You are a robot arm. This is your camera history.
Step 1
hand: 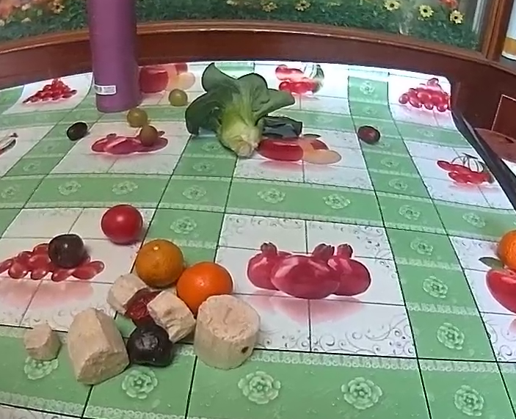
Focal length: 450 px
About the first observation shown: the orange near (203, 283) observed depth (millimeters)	262
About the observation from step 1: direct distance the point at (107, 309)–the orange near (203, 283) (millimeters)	72
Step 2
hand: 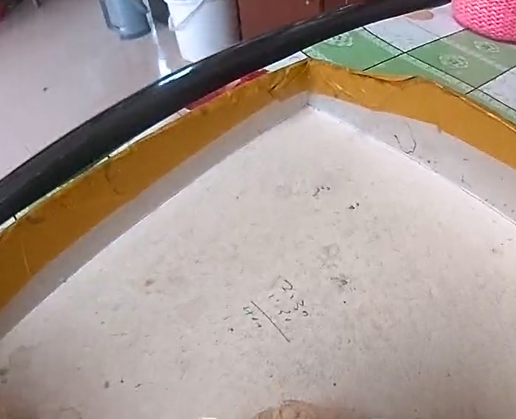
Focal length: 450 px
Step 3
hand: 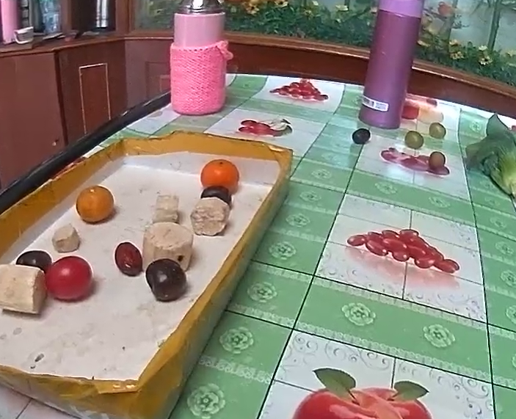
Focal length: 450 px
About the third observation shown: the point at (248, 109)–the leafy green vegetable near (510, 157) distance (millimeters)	364
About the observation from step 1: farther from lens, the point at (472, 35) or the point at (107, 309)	point at (472, 35)
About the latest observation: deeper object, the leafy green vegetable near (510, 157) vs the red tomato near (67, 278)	leafy green vegetable
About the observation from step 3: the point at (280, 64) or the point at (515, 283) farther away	point at (280, 64)
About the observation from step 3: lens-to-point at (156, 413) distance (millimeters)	193
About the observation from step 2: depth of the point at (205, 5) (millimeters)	1633
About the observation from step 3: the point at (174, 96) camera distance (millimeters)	620
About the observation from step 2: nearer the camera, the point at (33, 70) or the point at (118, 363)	point at (118, 363)
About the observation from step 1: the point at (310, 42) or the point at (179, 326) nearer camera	point at (179, 326)
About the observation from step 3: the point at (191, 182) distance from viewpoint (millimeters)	439
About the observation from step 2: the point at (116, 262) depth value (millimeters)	184
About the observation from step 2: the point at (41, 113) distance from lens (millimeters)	1796
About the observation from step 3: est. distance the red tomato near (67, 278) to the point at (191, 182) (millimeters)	185
